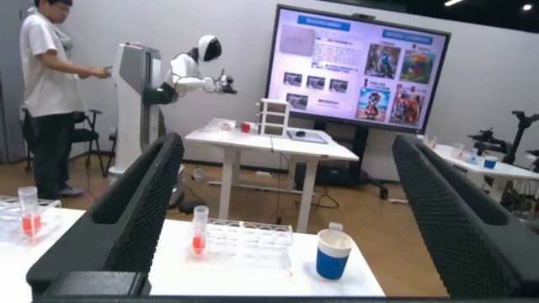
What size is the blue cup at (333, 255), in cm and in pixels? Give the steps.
Physical span ~ 10.4 cm
Opposite edges: (333, 280), (335, 231)
Apparent span = sqrt((335 - 333)**2 + (280 - 231)**2) = 49 px
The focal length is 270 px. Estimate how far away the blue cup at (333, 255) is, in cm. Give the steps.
Distance = focal length * physical span / apparent span = 270 * 10.4 / 49 = 57.3 cm
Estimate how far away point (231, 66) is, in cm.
333.4
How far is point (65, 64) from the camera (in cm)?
200.2
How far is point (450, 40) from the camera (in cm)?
318.5
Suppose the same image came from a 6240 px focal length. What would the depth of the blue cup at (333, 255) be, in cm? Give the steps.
Distance = focal length * physical span / apparent span = 6240 * 10.4 / 49 = 1324.4 cm
